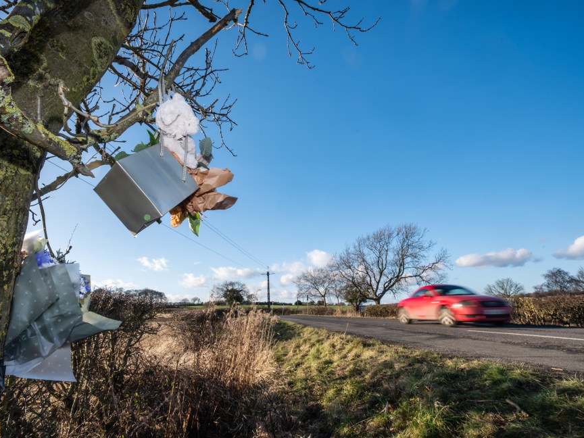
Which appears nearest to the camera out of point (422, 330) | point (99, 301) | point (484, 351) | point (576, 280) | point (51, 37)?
point (51, 37)

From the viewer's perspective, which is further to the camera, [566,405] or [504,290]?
[504,290]

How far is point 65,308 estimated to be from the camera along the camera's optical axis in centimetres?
97

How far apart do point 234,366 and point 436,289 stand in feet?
25.6

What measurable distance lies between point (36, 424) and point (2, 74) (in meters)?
3.35

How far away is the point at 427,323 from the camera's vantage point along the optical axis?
11986 millimetres

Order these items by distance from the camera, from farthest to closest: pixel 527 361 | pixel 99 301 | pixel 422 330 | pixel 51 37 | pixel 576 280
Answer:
pixel 576 280 > pixel 422 330 > pixel 527 361 > pixel 99 301 > pixel 51 37

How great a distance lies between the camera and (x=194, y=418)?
3.43 meters

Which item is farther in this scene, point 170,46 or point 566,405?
point 566,405

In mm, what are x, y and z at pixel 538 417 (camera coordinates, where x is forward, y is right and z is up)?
(2960, 2189, -1765)

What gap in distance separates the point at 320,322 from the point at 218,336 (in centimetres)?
1014

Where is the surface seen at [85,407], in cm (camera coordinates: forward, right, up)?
(301, -192, -175)

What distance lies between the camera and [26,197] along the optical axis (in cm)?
88

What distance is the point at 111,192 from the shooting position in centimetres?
100

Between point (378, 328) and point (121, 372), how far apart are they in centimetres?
883

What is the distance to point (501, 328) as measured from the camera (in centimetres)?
955

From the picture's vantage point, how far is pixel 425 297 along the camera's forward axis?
10788 mm

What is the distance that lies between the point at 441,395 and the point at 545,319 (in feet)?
40.3

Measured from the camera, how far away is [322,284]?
49876mm

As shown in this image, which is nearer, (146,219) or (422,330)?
(146,219)

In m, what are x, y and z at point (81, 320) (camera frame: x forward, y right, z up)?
(1.01, -0.66, -0.31)

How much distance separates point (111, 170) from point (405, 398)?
4098mm

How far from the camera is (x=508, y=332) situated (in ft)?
27.4
